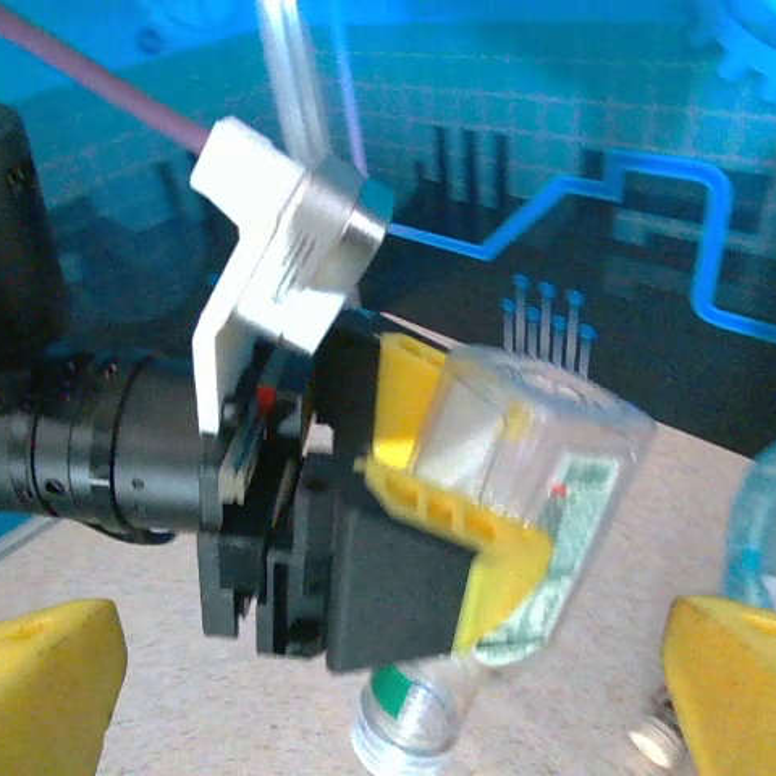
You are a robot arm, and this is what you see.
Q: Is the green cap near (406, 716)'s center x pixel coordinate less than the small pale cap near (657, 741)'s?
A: Yes
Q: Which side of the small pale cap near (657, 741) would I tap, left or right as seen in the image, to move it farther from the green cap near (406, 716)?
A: Left
